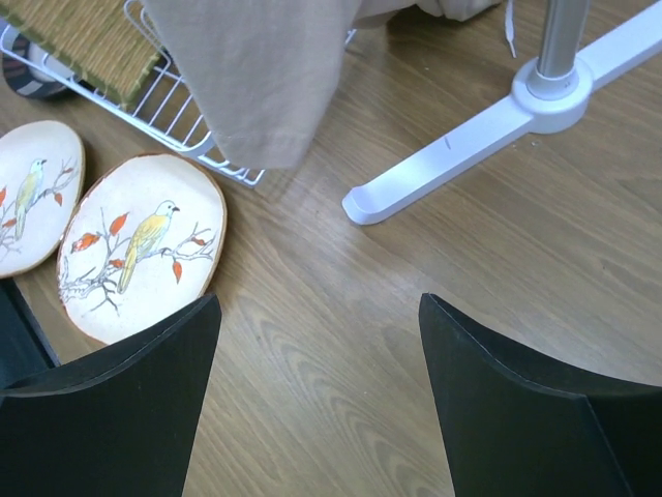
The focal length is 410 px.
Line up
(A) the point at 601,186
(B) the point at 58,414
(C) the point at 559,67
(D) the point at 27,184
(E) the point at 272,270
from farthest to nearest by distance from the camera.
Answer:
1. (D) the point at 27,184
2. (E) the point at 272,270
3. (A) the point at 601,186
4. (C) the point at 559,67
5. (B) the point at 58,414

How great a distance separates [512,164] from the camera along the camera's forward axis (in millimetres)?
329

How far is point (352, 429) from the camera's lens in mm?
312

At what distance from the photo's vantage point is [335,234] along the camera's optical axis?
1.183 ft

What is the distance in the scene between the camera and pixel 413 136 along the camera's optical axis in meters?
0.363

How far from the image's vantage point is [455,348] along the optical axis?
0.104 m

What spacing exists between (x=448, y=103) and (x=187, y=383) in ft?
1.086

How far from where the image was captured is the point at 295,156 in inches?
9.93

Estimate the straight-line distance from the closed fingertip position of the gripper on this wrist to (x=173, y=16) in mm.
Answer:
130

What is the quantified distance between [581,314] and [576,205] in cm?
8.2

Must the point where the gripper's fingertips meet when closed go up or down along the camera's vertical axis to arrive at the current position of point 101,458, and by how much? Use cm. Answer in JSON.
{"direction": "down", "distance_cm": 1.9}

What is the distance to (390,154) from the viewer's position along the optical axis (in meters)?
0.365

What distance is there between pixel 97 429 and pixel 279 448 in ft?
0.924

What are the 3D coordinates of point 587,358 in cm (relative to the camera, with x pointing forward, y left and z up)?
(27.7, -17.5, -7.5)

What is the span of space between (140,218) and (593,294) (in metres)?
0.414

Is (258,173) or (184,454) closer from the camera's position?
(184,454)

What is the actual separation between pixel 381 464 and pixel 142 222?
32.3 cm

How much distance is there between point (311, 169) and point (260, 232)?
0.077m

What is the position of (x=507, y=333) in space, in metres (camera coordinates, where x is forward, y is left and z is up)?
(0.297, -0.128, -0.061)

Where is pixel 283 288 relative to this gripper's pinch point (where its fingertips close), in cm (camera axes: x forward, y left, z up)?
(21.3, 3.8, -1.4)

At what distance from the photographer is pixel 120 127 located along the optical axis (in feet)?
1.584

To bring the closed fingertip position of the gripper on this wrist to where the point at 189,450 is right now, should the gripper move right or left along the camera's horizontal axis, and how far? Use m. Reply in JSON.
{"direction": "left", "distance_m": 0.036}

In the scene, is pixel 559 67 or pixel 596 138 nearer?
pixel 559 67

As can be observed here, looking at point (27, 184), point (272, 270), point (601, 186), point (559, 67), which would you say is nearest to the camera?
point (559, 67)

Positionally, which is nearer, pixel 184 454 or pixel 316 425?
pixel 184 454

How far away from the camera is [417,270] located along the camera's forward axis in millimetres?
330

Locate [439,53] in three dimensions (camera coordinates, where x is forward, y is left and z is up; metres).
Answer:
(0.378, -0.099, 0.185)
